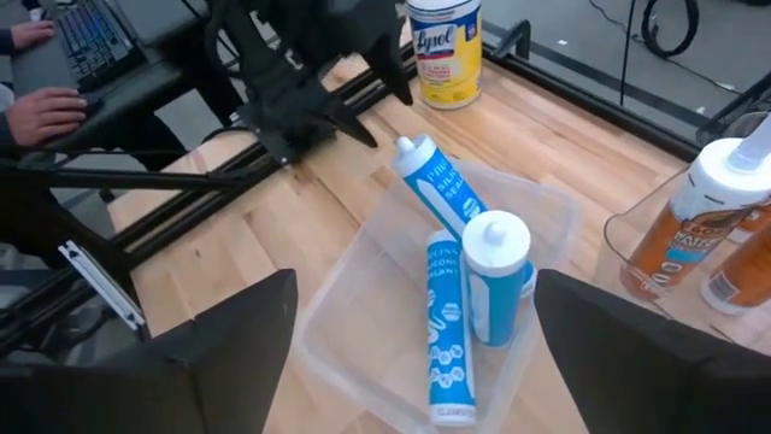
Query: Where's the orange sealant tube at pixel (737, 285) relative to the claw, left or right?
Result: Right
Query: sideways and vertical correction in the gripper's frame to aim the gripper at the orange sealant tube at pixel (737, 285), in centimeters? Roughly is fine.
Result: Right by 33 cm, down by 13 cm
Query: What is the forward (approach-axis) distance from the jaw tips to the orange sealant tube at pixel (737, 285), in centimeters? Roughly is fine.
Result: 23 cm
